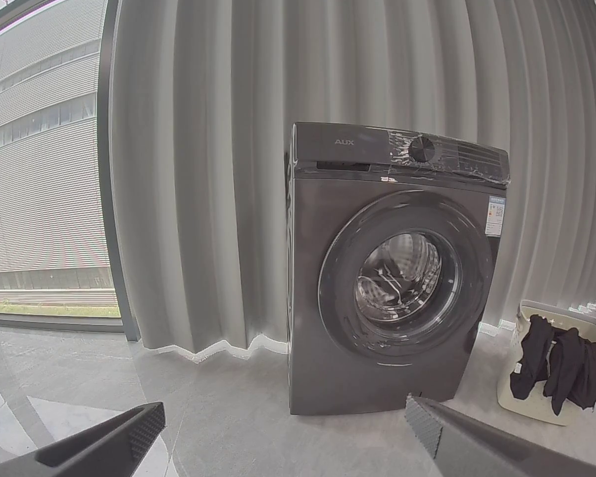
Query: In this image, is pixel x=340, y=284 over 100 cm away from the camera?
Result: nope
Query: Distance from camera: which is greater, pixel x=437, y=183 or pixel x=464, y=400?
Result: pixel x=464, y=400
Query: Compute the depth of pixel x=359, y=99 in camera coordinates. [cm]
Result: roughly 99.9 cm
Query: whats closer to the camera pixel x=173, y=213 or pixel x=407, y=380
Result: pixel x=407, y=380
